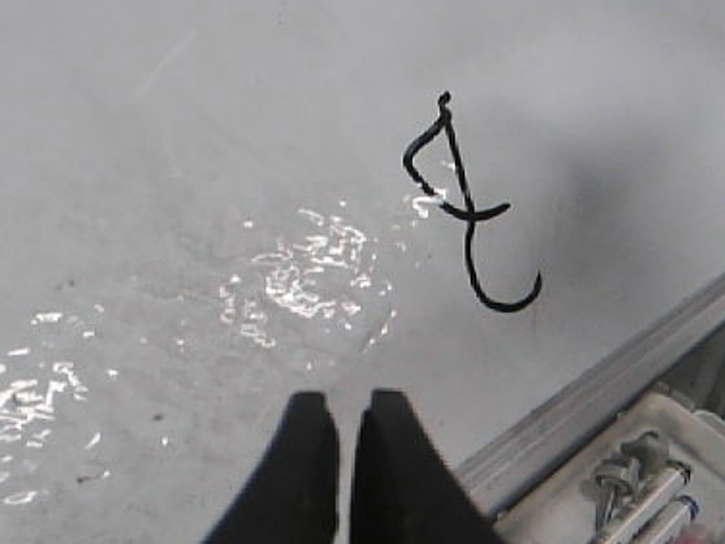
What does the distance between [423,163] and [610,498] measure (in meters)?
0.291

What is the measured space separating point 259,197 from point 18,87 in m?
0.079

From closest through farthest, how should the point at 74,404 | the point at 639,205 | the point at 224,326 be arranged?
the point at 74,404
the point at 224,326
the point at 639,205

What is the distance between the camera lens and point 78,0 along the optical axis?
0.265 metres

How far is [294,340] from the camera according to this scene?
0.972ft

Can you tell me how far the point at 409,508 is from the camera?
0.288 feet

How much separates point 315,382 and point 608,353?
0.502ft

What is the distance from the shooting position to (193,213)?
280mm

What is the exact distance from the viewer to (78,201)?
0.258 m

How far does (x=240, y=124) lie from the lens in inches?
11.62

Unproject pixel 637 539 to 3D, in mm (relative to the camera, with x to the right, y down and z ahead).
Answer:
(148, 142, 531)

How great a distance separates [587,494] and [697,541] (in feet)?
0.202

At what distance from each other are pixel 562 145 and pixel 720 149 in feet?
0.432

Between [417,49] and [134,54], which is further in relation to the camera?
[417,49]

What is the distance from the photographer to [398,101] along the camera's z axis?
0.340 m

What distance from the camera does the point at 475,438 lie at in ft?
1.109

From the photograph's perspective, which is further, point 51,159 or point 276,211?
point 276,211

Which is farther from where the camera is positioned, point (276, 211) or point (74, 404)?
point (276, 211)

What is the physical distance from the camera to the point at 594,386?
1.266 feet

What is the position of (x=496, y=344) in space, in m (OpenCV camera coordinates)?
(0.049, 0.026, 0.353)

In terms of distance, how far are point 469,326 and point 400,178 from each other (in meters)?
0.059

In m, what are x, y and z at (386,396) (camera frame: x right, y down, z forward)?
(0.003, 0.014, 0.110)

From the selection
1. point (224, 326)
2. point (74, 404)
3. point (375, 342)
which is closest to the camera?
point (74, 404)
